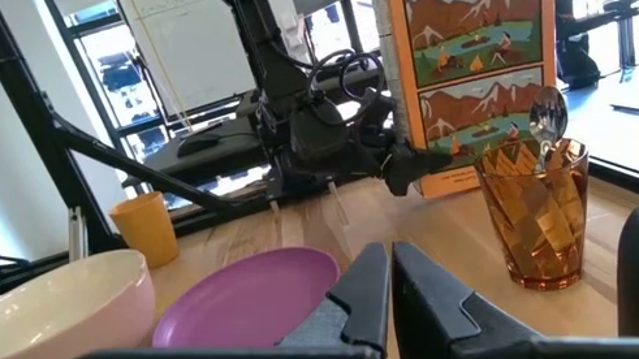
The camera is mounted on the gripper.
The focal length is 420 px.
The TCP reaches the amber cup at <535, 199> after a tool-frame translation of 5.2 inches right, 2.7 inches down and 8.1 inches forward.
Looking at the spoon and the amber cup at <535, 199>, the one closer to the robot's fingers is the amber cup.
